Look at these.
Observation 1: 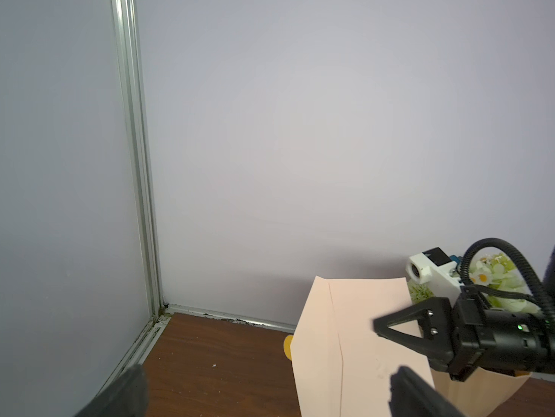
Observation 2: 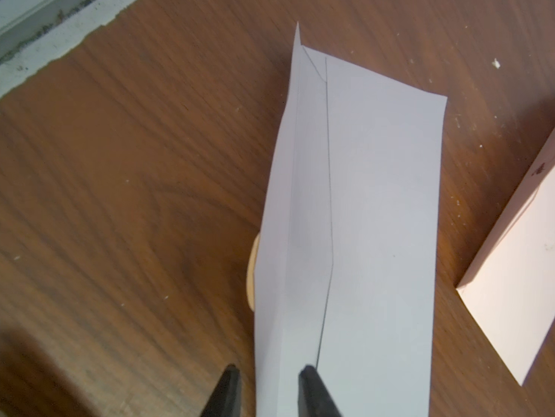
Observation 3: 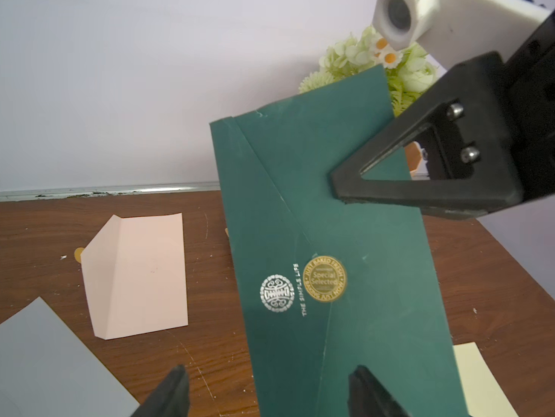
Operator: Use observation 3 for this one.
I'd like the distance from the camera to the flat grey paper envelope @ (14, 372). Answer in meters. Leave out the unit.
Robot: 0.285
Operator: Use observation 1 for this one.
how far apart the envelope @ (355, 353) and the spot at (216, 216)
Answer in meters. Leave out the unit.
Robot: 0.431
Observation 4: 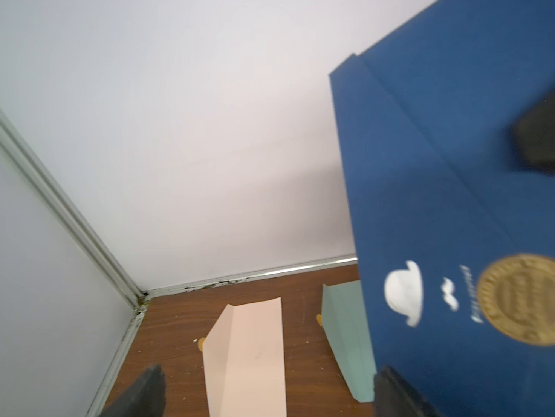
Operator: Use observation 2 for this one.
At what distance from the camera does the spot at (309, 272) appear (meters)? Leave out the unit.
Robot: 0.139
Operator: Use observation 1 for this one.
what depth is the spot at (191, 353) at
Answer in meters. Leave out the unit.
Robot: 0.580
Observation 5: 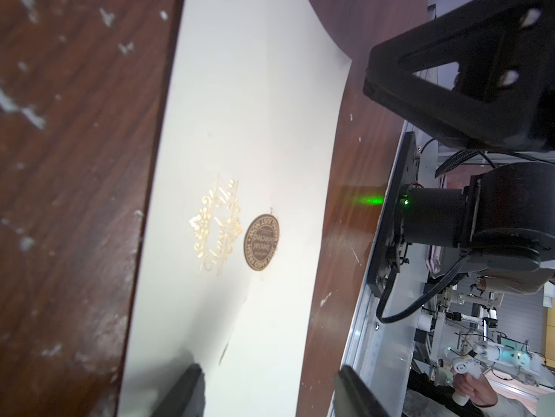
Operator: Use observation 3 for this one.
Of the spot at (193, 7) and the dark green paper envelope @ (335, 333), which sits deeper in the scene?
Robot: spot at (193, 7)
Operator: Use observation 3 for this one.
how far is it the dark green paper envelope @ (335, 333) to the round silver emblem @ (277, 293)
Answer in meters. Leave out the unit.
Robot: 0.040
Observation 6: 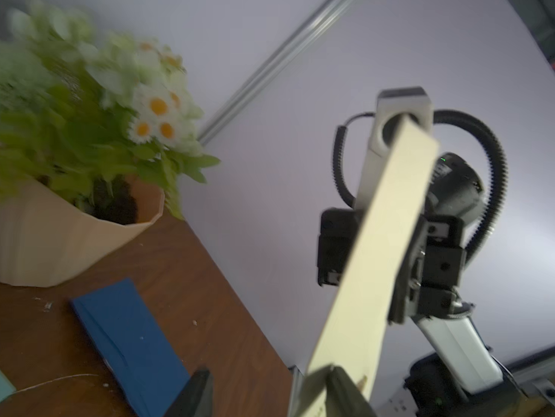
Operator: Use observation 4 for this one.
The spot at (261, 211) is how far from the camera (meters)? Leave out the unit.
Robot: 0.541
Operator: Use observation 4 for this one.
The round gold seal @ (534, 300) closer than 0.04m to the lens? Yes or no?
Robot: No
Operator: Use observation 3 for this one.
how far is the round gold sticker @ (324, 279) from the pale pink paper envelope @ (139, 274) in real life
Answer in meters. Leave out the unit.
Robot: 0.360
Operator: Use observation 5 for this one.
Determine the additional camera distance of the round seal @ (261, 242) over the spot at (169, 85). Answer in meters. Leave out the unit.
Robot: 0.041
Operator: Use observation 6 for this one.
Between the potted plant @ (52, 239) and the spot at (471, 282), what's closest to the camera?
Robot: potted plant @ (52, 239)
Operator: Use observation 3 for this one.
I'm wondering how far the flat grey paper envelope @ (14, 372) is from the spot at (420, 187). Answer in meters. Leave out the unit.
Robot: 0.469
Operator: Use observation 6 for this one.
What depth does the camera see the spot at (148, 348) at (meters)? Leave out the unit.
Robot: 0.408
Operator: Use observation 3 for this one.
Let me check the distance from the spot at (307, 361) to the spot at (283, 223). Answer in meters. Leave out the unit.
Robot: 0.077
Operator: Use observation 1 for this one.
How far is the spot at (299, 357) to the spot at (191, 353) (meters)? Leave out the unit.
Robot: 0.403
